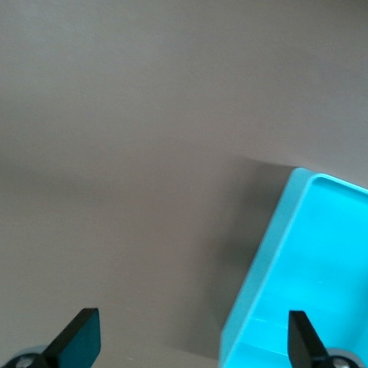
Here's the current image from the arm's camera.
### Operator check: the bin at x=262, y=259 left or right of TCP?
Right

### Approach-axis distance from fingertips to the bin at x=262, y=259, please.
Approximately 27 centimetres

